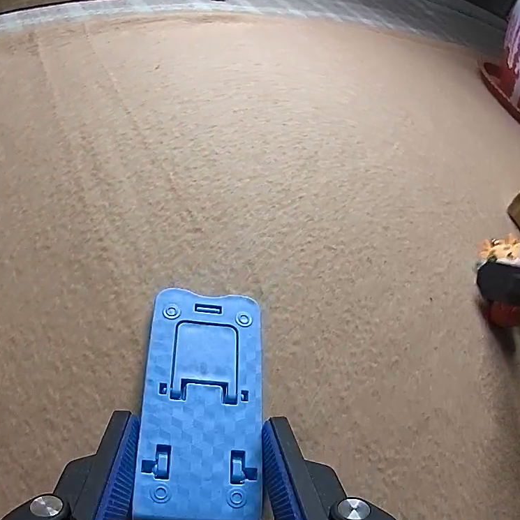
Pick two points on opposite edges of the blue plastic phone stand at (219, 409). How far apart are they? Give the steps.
Physical size ≈ 3.7 cm
Endpoints: (141, 405), (262, 412)
Size in the image = √((262 − 141)² + (412 − 405)²) = 121 px
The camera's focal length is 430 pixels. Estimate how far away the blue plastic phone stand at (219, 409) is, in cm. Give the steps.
Distance = focal length × physical size / size in the image = 430 × 3.7 / 121 = 13.1 cm
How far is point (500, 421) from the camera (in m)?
0.154
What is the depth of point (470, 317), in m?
0.178
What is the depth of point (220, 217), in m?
0.174
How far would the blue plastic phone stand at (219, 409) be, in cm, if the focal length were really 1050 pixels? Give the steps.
Distance = focal length × physical size / size in the image = 1050 × 3.7 / 121 = 32.1 cm
